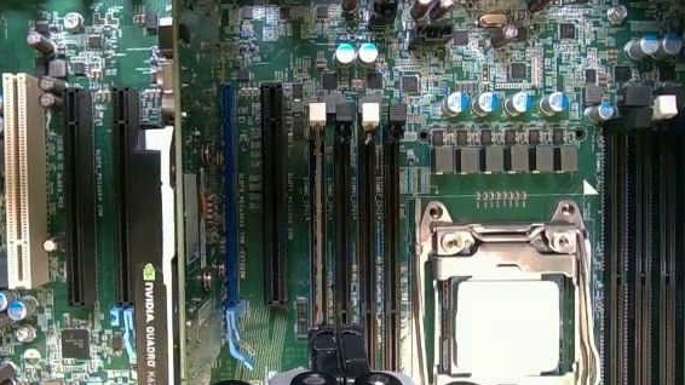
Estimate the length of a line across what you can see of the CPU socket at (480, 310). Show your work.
Actual span: about 7.5 cm
Endpoints: (414, 311), (592, 309)
Span in pixels = sqrt((592 - 414)^2 + (311 - 309)^2) = 178 px
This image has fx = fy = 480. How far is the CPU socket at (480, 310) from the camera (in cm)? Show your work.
Distance from the camera = focal length * actual span / span in pixels = 480 * 7.5 / 178 = 20.2 cm
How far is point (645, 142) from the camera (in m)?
0.20
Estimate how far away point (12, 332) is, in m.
0.20
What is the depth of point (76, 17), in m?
0.20
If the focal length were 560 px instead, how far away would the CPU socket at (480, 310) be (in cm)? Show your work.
Distance from the camera = focal length * actual span / span in pixels = 560 * 7.5 / 178 = 23.6 cm
